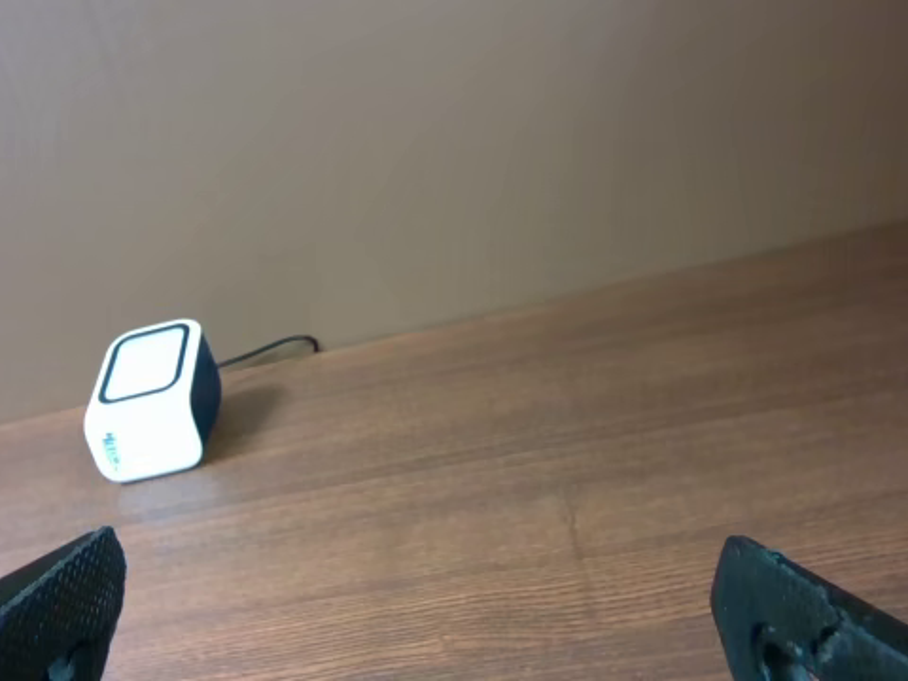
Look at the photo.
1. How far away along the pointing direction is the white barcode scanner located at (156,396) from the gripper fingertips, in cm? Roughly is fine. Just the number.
35
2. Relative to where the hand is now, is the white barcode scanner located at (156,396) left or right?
left
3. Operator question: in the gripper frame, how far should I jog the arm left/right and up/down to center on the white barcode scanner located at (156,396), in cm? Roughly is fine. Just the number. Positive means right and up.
-21, -17
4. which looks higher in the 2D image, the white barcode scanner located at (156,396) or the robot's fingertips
the white barcode scanner located at (156,396)
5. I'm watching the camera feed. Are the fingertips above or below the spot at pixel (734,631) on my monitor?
above
